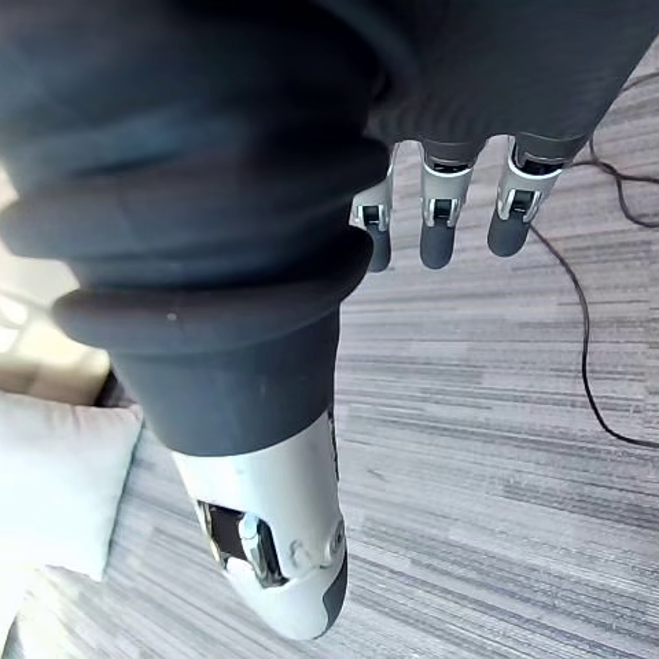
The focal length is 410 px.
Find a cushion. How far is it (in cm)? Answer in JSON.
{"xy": [36, 467], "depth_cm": 110.4}
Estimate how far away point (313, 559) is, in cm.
7.5
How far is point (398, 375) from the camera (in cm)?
80.2
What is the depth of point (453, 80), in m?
0.062
